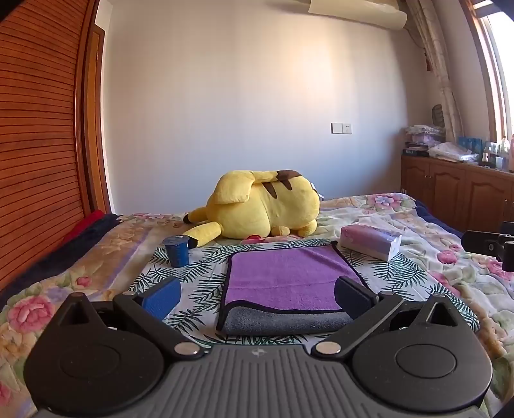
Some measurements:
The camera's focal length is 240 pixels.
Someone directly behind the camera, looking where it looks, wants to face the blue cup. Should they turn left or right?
Left.
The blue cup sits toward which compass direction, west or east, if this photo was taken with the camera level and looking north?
West.
